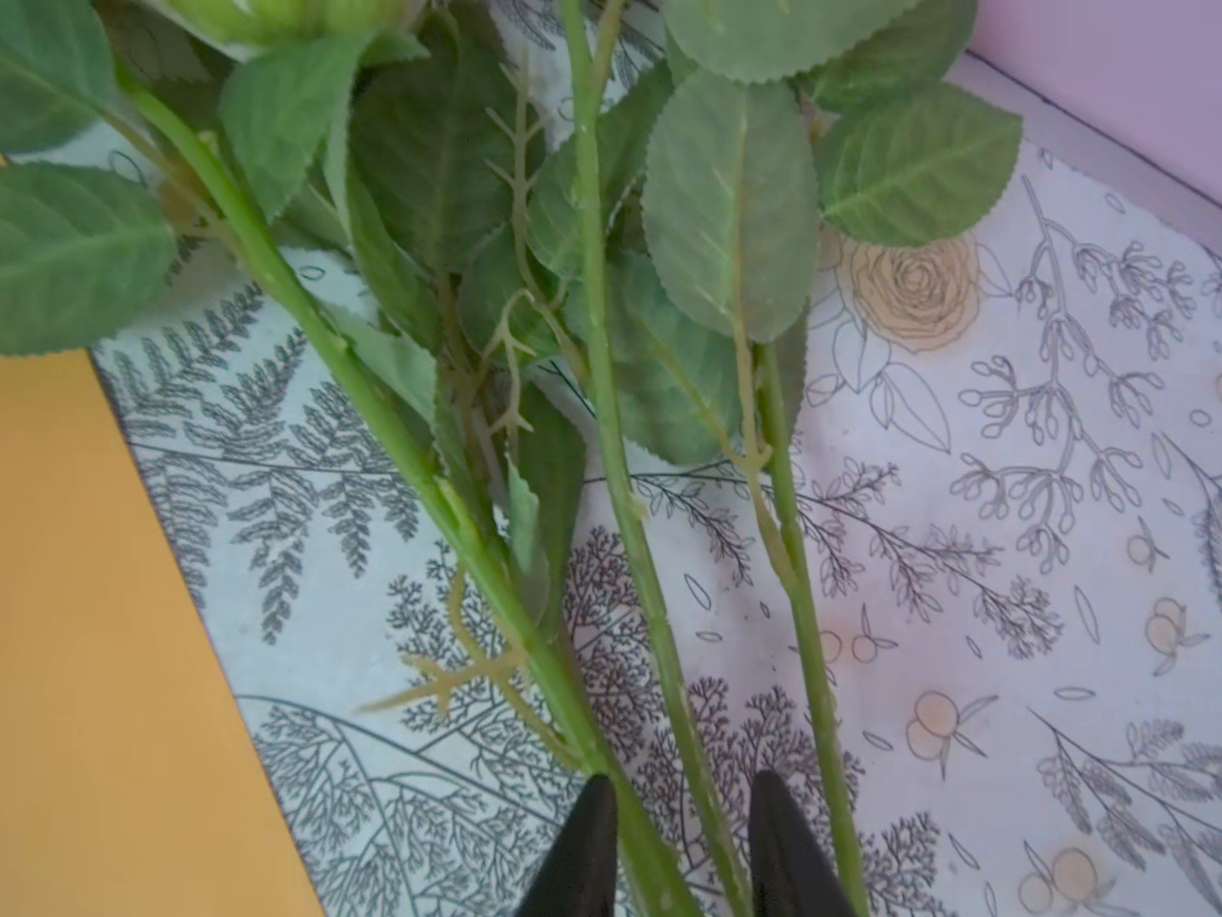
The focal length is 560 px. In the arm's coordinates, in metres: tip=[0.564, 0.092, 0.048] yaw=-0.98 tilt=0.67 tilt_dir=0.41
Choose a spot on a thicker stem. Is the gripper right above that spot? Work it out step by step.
Thicker stem: pixel (655, 617)
Where the gripper would land: (655, 760)
Gap right in the image ≈ -0.002 m
Gap up in the image ≈ 0.029 m
Image right, in the arm's axes = (cos(yaw), sin(yaw)) = (cos(-0.98), sin(-0.98)) = (0.557, -0.830)
Image up, in the arm's axes = (-sin(yaw), cos(yaw)) = (0.830, 0.557)
Move = gap right × image right + gap up × image up = -0.002 × (0.557, -0.830) + 0.029 × (0.830, 0.557) = (0.023, 0.018) m
Goal = tip + move = (0.564, 0.092) + (0.023, 0.018) = (0.587, 0.110) m
Length of the move = √(0.023² + 0.018²) = 0.029 m
Lined up (within 0.02 m)? 0.029 ≥ 0.02, so no
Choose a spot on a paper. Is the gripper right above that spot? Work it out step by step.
Paper: pixel (1151, 513)
Where the gripper would land: (655, 760)
Gap right in the image ≈ 0.133 m
Gap up in the image ≈ 0.054 m
Image right, in the arm's axes = (cos(yaw), sin(yaw)) = (cos(-0.98), sin(-0.98)) = (0.557, -0.830)
Image up, in the arm's axes = (-sin(yaw), cos(yaw)) = (0.830, 0.557)
Move = gap right × image right + gap up × image up = 0.133 × (0.557, -0.830) + 0.054 × (0.830, 0.557) = (0.119, -0.080) m
Goal = tip + move = (0.564, 0.092) + (0.119, -0.080) = (0.683, 0.012) m
Length of the move = √(0.119² + (-0.080)²) = 0.143 m
Lined up (within 0.02 m)? 0.143 ≥ 0.02, so no
